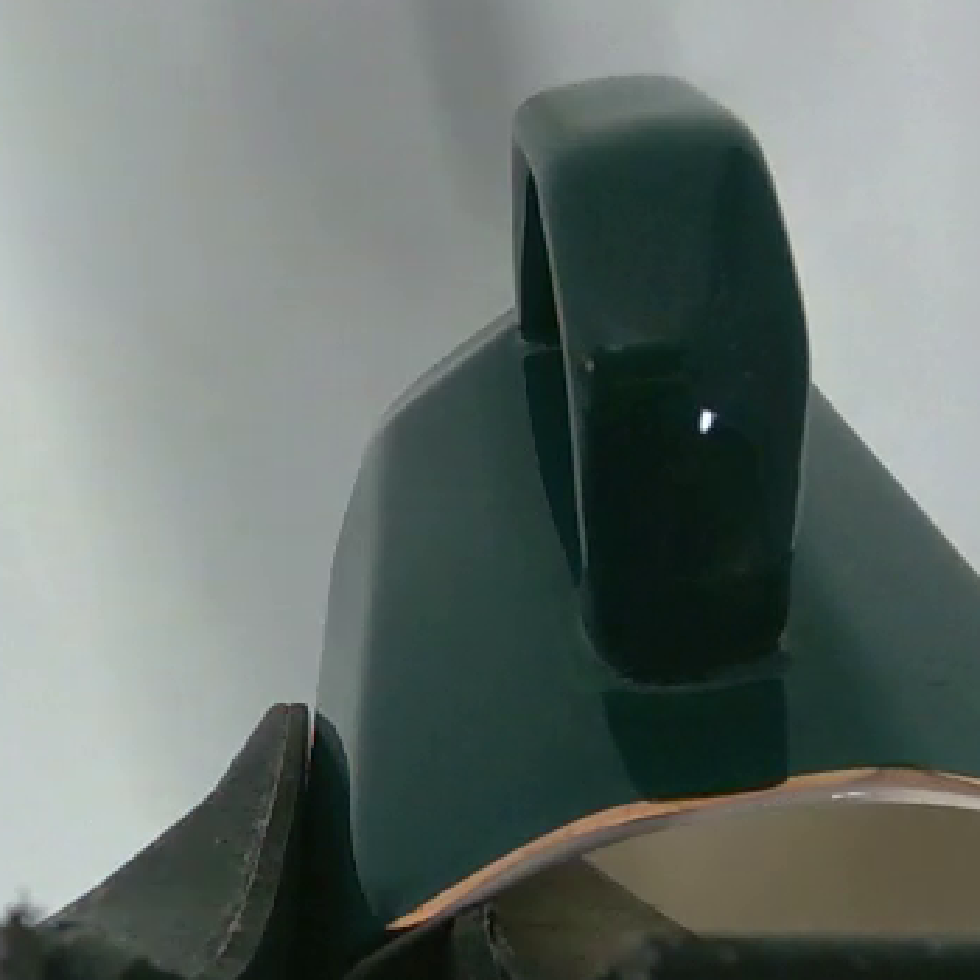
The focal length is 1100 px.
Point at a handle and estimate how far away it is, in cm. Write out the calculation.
Pixel: (656, 278)
Edge pixels: (569, 396), (804, 343)
Span in pixels = √((804 − 569)² + (396 − 343)²) = 241 px
Physical span ≈ 1.8 cm
Distance = focal length × physical span ÷ span in pixels = 1100 × 1.8 ÷ 241 = 8.2 cm
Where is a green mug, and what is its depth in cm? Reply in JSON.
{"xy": [651, 631], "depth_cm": 9.1}
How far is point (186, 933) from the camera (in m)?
0.077
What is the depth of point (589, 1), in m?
0.212
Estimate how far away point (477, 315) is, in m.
0.237
